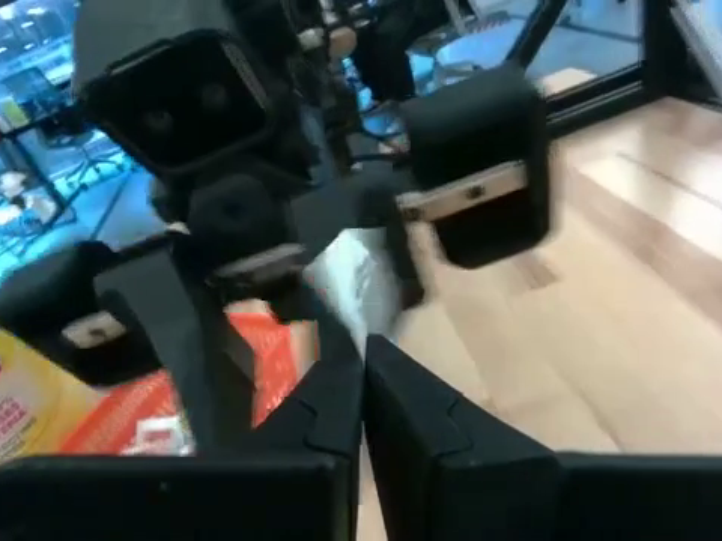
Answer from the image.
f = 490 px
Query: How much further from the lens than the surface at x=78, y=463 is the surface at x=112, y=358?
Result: 0.122 m
